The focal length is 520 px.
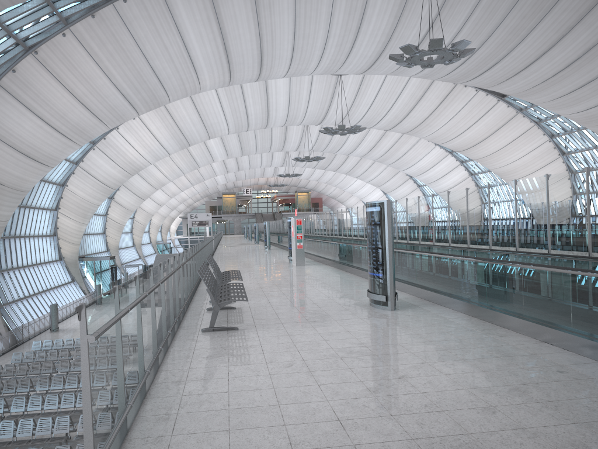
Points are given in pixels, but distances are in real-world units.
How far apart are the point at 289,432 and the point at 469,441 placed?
4.09ft

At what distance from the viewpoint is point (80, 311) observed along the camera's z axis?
3.12 m

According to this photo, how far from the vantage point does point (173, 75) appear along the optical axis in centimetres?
2966

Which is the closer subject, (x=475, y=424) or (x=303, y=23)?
(x=475, y=424)

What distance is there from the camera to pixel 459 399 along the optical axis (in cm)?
432

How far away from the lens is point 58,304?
137 feet

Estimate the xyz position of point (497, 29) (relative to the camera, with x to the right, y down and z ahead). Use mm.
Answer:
(11469, -11266, 29959)

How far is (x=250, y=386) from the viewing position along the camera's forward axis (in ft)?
16.0

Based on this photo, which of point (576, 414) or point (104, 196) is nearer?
point (576, 414)

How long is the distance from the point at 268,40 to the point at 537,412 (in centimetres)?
2796

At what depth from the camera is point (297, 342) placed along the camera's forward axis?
21.7ft

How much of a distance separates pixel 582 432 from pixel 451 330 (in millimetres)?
3509

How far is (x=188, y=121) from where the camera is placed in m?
45.8

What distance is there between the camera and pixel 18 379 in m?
23.4

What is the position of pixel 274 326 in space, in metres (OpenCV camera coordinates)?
(-0.36, 1.53, 7.77)

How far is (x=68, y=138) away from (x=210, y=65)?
9.24 m

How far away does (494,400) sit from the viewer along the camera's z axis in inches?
167

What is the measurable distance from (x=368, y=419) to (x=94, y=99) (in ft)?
93.1

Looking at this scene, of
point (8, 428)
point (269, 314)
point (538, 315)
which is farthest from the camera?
point (8, 428)

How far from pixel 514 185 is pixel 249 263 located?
1396 centimetres

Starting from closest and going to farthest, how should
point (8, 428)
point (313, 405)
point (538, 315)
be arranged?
point (313, 405) → point (538, 315) → point (8, 428)

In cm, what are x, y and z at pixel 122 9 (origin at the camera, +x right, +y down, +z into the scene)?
(-835, -1021, 2456)
